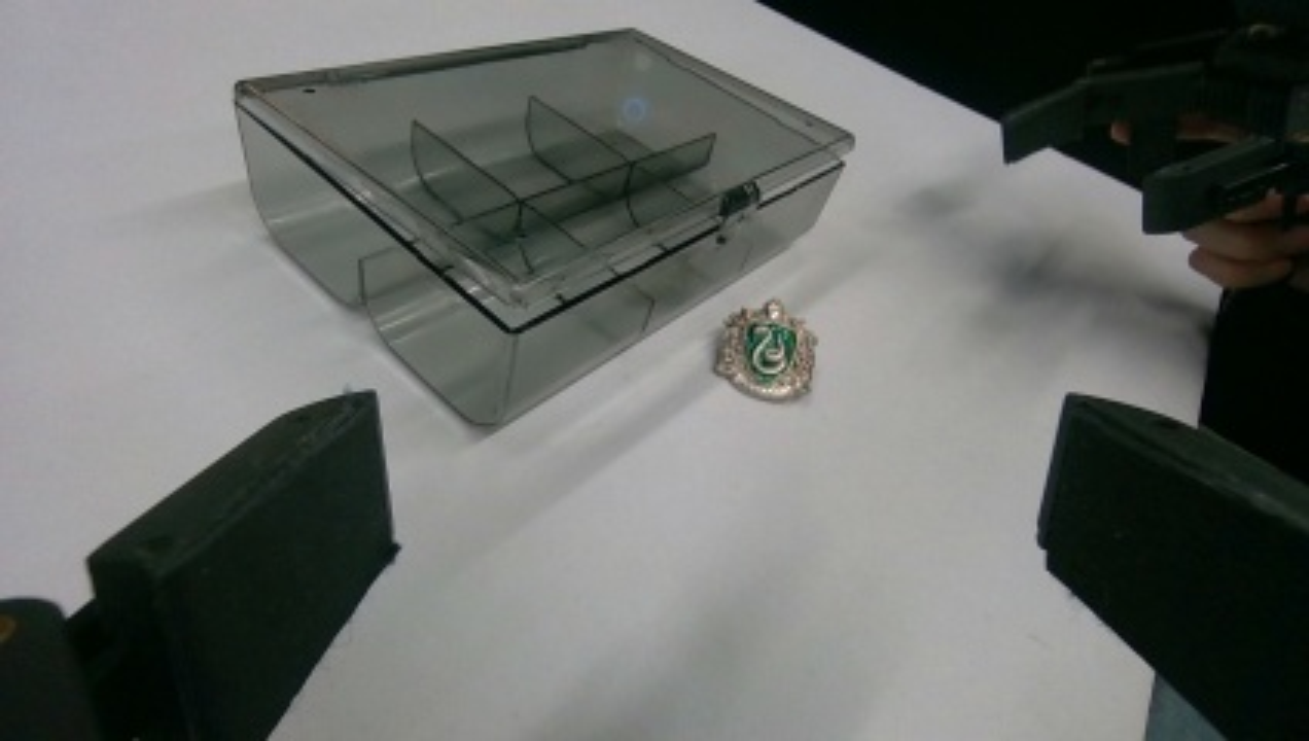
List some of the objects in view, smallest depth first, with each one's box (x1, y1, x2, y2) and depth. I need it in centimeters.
transparent gray plastic box: [235, 31, 855, 426], 22.8 cm
green silver crest pin: [716, 299, 818, 401], 23.3 cm

